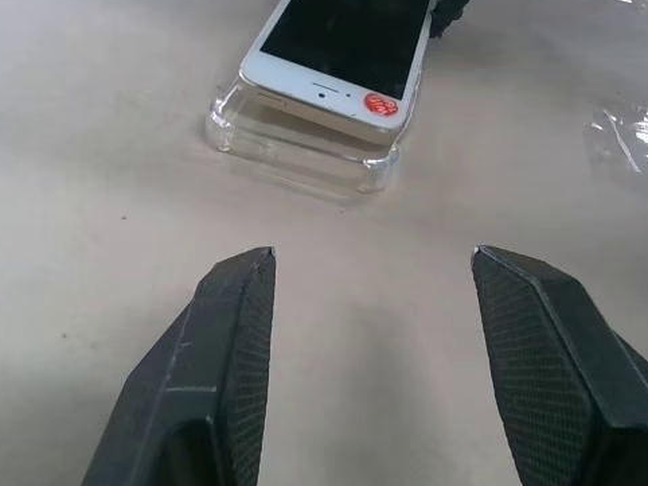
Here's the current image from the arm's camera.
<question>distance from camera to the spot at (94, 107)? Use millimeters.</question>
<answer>160</answer>
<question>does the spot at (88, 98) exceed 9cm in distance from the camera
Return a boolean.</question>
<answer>True</answer>
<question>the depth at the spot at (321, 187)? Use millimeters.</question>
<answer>160</answer>
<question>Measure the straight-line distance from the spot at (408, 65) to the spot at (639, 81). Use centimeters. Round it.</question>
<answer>13</answer>
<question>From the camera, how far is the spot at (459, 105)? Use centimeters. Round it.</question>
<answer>20</answer>
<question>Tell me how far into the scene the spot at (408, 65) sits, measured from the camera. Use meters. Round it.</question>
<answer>0.18</answer>
